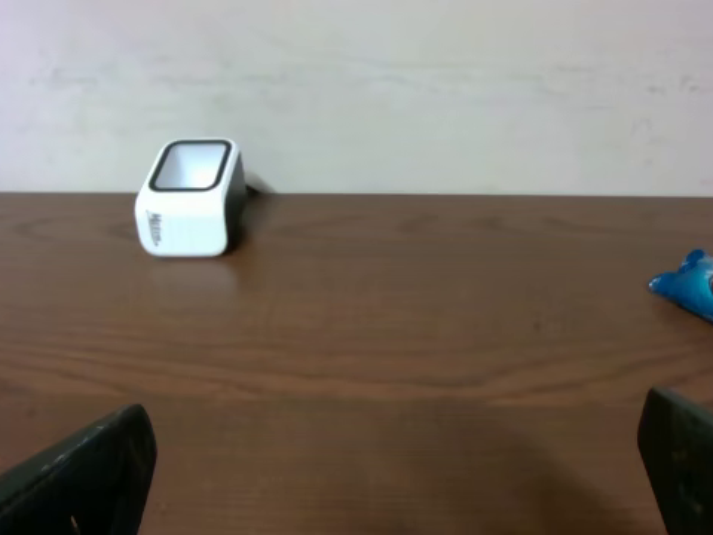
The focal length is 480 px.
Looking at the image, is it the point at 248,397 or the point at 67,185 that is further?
the point at 67,185

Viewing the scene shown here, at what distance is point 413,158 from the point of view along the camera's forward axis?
0.587 m

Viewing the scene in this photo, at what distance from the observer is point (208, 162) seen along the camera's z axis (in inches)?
19.83

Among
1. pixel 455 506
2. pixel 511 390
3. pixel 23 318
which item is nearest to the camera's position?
pixel 455 506

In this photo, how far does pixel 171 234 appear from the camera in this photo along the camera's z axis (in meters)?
0.479

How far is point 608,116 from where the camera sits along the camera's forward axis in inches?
21.08

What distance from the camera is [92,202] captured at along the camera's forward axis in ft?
2.065

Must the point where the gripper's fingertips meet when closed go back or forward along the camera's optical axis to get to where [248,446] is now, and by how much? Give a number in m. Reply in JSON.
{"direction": "forward", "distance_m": 0.200}

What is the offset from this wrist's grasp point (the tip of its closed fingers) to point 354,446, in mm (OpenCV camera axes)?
(-7, 73, 196)

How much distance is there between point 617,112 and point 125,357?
555 millimetres

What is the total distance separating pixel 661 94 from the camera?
1.692 ft

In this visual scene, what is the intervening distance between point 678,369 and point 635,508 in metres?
0.130

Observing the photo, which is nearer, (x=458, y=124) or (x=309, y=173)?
(x=458, y=124)

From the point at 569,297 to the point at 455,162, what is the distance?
0.798 ft

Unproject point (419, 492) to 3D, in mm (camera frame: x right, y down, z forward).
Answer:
(35, 123, 261)

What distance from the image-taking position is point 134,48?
0.558m

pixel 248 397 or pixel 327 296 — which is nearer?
pixel 248 397

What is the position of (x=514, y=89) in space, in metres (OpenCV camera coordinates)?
(0.179, -0.201, 0.532)

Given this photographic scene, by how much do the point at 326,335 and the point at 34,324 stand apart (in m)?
0.244

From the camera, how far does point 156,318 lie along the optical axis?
16.24 inches

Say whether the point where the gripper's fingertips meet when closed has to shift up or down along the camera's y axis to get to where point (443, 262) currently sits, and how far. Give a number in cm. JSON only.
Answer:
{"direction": "up", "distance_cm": 4.0}

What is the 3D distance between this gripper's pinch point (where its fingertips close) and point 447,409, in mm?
230

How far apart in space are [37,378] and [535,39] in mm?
551

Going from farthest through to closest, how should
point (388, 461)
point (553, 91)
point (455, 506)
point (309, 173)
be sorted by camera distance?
point (309, 173)
point (553, 91)
point (388, 461)
point (455, 506)

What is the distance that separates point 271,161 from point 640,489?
0.512 meters

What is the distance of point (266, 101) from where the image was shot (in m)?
0.572

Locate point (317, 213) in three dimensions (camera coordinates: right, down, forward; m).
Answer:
(-0.046, -0.064, 0.577)
